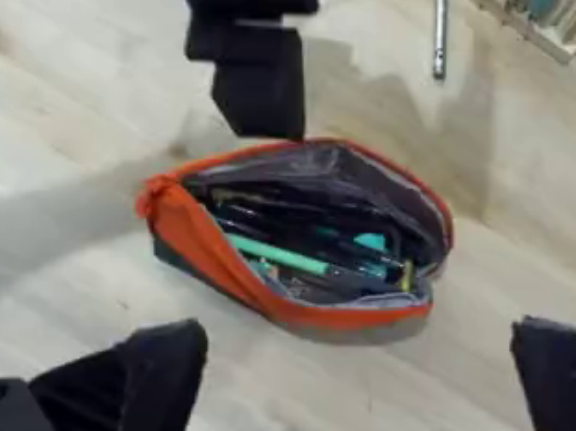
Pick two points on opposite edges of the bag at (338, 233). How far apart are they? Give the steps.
Real size ≈ 22.2 cm
Edges: (150, 233), (452, 233)
Size in pixels = 452 - 150 = 302 px
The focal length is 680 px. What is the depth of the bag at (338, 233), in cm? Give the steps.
Distance from the camera = focal length * real size / size in pixels = 680 * 22.2 / 302 = 50.0 cm
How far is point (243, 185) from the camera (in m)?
0.49
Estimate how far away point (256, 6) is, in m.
0.32
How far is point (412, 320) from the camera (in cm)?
54.3
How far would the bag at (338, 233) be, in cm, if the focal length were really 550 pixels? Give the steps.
Distance from the camera = focal length * real size / size in pixels = 550 * 22.2 / 302 = 40.4 cm
